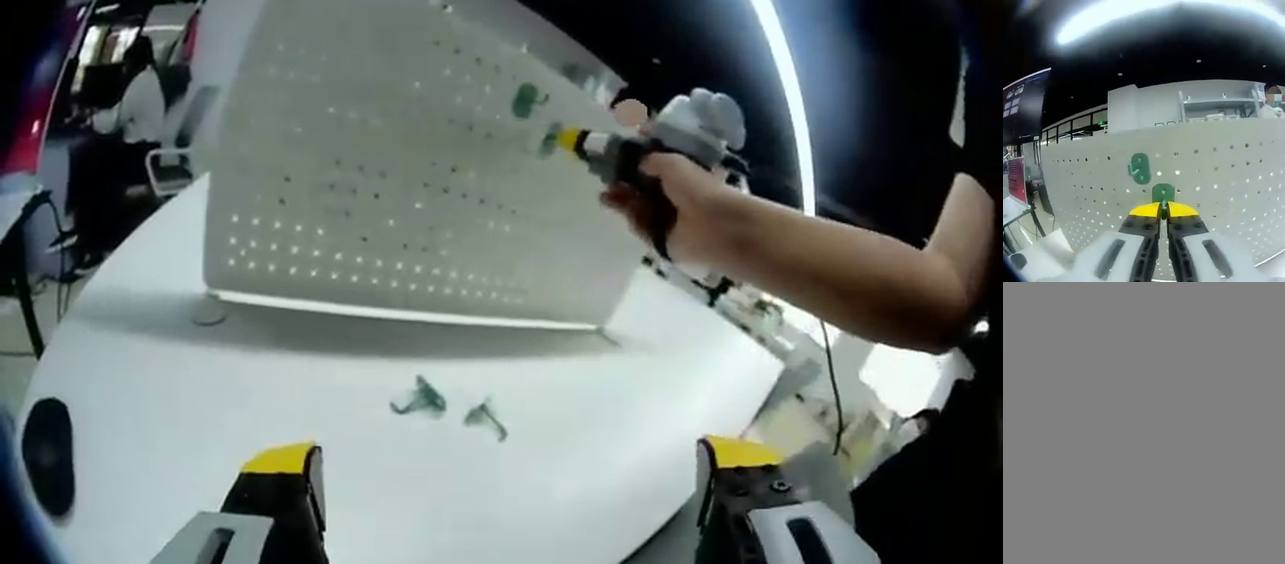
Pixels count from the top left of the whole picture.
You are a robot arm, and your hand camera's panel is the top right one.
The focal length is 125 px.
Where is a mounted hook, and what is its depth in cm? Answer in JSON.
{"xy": [1139, 168], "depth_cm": 16.9}
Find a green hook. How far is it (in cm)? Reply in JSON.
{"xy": [1163, 191], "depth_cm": 12.9}
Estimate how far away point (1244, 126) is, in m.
0.145
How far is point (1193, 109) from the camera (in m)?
2.377
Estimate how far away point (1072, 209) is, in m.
0.199
